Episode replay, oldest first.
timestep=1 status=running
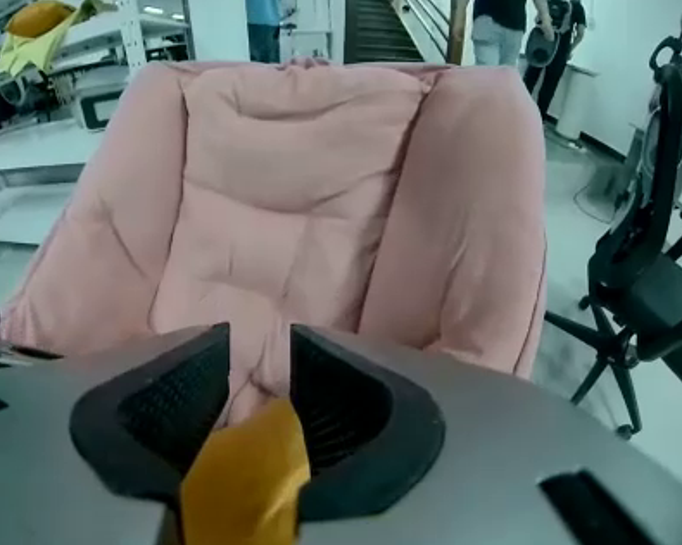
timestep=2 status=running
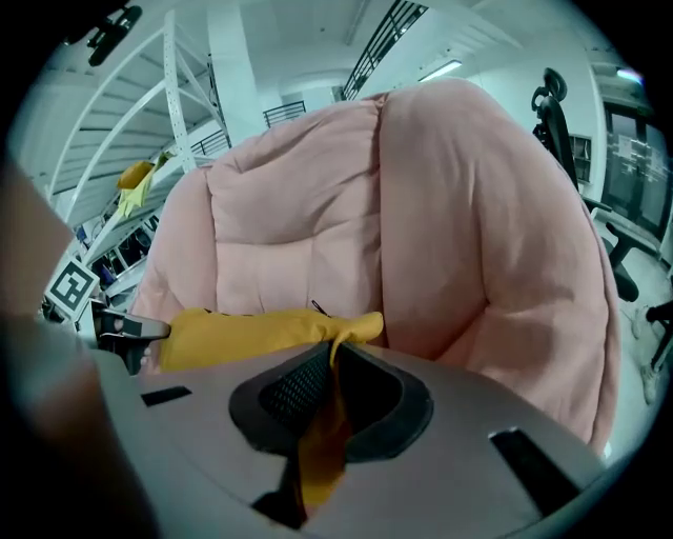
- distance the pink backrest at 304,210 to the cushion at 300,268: 9 cm
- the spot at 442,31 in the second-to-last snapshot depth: 272 cm
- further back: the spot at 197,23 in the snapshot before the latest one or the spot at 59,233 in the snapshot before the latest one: the spot at 197,23 in the snapshot before the latest one
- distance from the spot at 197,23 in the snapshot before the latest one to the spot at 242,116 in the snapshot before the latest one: 93 cm
